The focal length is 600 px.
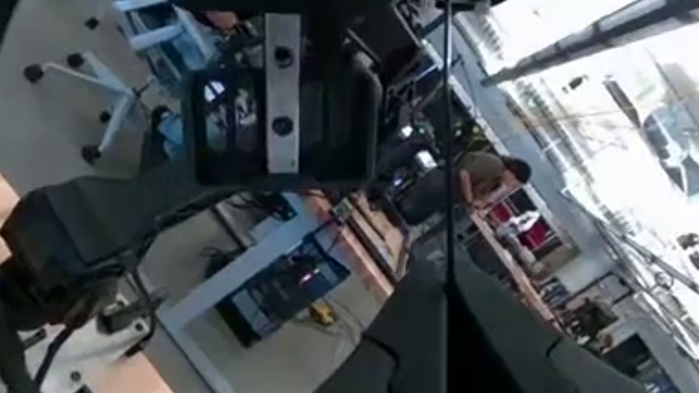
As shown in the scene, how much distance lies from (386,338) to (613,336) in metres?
4.642

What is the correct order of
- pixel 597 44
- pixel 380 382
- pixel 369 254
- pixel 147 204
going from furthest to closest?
pixel 597 44
pixel 369 254
pixel 147 204
pixel 380 382

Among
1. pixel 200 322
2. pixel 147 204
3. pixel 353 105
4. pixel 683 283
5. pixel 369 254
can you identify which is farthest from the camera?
pixel 683 283

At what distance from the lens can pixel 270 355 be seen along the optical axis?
2706 mm

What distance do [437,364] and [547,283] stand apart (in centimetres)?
443.5

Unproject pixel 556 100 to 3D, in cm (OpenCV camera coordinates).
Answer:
(148.8, -68.9, 413.6)

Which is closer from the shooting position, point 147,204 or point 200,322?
point 147,204

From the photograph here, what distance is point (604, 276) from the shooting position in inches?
164.54

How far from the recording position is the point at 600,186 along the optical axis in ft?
13.610

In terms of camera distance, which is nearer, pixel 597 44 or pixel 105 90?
pixel 105 90

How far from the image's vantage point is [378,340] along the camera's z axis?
7.3 centimetres

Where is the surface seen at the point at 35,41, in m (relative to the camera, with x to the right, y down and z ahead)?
(-1.284, -0.638, 2.518)

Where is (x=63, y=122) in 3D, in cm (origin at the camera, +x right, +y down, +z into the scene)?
(-108.3, -28.3, 232.9)

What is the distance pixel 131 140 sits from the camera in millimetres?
2637

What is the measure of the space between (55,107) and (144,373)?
2036 millimetres

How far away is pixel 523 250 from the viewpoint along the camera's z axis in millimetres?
4228

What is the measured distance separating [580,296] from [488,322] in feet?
14.757

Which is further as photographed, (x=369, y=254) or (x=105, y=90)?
(x=105, y=90)

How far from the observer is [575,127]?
13.583ft

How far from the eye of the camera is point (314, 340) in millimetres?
3141

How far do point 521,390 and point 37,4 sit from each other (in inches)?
123.43

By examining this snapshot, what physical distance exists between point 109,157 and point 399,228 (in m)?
1.211

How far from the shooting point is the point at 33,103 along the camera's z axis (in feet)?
7.359
